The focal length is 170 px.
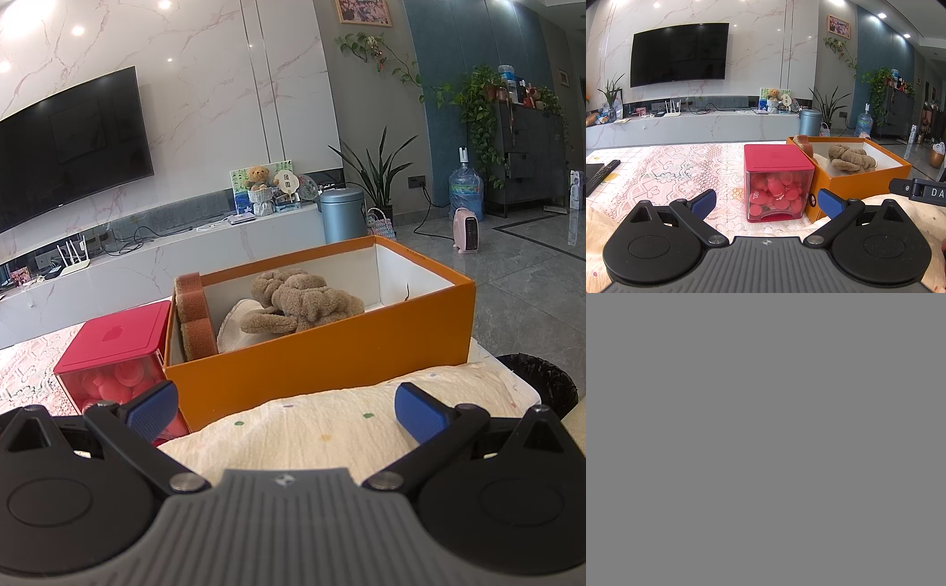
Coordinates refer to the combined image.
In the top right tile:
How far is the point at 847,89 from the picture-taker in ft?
7.361

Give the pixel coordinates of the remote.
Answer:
(601, 174)

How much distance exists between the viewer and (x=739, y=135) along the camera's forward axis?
1.853 metres

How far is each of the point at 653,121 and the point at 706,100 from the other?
68.1 centimetres

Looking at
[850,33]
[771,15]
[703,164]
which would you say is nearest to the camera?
[703,164]

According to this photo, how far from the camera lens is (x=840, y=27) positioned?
72.26 inches

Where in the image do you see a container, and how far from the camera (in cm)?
(777,183), 28.0 cm

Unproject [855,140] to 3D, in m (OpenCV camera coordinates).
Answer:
(0.285, -0.033, 0.492)

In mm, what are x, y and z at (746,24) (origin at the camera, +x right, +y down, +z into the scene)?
(-240, -1502, 1577)

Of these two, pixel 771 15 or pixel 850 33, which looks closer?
pixel 771 15

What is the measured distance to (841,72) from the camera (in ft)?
6.964

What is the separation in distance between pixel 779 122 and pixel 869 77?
5.881 feet

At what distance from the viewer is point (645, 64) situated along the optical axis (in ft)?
4.454

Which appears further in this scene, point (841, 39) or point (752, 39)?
point (841, 39)

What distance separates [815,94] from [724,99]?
3.984 ft

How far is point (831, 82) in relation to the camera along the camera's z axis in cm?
214.3

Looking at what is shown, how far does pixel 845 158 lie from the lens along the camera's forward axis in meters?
0.364

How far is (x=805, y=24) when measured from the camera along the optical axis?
1717 mm

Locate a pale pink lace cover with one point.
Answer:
(676,171)

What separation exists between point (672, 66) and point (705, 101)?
1.979 feet
